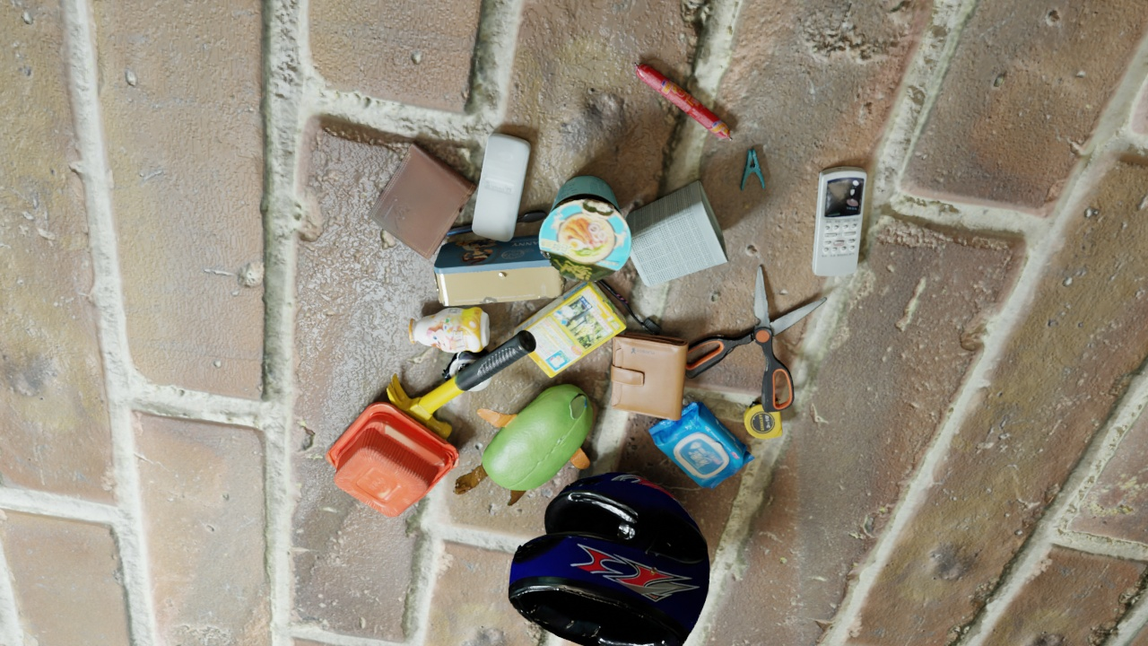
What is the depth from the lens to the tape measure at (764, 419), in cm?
123.5
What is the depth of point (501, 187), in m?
1.04
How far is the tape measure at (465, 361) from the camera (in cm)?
119.7
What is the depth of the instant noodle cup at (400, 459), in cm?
125.4
